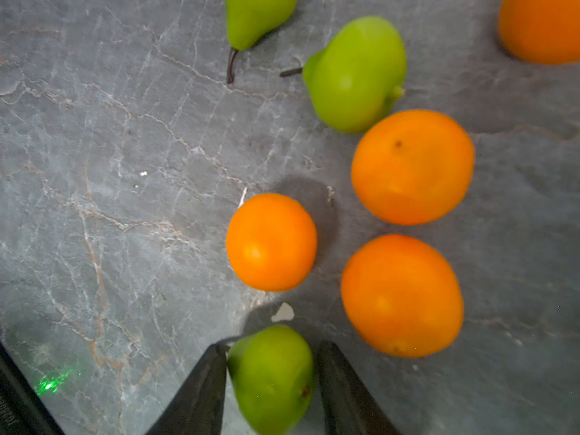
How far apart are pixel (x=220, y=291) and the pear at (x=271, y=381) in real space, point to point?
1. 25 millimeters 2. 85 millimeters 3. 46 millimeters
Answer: 3. 46 millimeters
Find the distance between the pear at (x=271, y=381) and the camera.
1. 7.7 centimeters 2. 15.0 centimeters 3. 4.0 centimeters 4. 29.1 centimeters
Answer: 1. 7.7 centimeters
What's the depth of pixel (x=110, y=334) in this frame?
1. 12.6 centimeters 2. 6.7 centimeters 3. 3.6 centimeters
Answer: 1. 12.6 centimeters
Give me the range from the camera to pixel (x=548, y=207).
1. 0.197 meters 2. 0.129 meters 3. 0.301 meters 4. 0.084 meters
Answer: 4. 0.084 meters
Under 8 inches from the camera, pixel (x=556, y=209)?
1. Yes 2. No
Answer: 1. Yes
